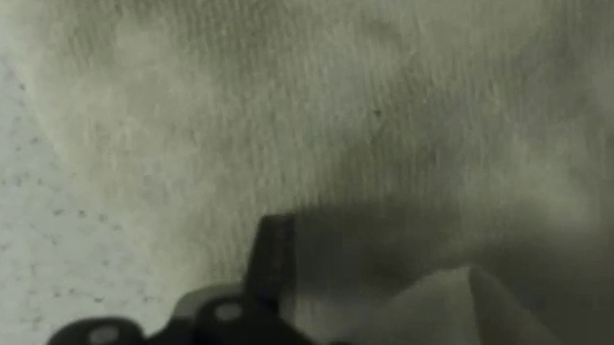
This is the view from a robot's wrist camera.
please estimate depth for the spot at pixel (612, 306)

Looking through the camera, the spot at pixel (612, 306) is about 18.1 centimetres away.

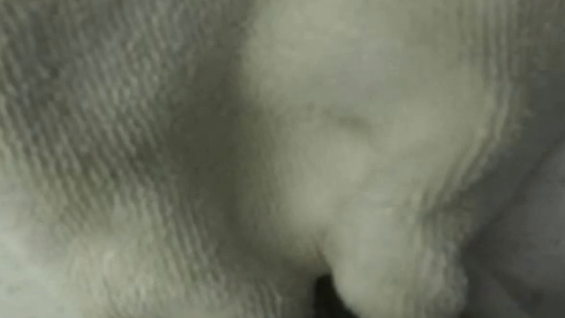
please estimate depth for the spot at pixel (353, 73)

Looking through the camera, the spot at pixel (353, 73) is about 14.4 centimetres away.

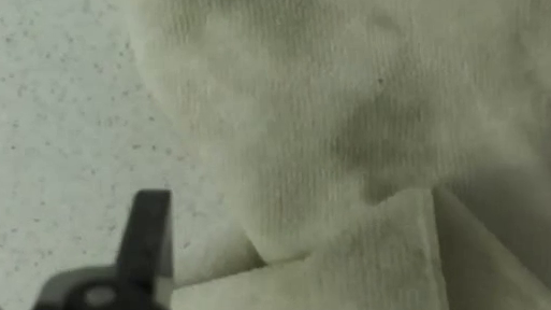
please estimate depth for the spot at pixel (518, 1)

Looking through the camera, the spot at pixel (518, 1) is about 25.6 centimetres away.

